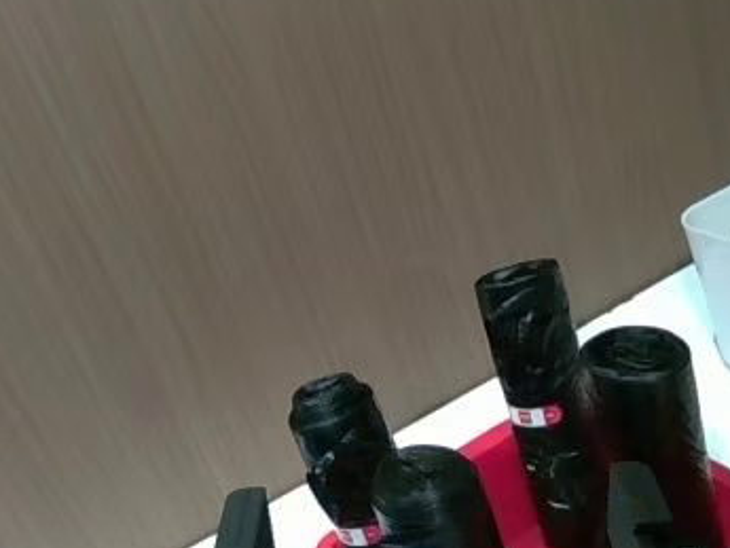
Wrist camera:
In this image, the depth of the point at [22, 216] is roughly 19.7 inches.
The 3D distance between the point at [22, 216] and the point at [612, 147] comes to 17.5 inches.
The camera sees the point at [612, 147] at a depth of 26.4 inches.
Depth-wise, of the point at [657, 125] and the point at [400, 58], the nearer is the point at [400, 58].
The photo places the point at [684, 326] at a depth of 25.7 inches.
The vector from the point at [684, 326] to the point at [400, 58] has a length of 12.2 inches.
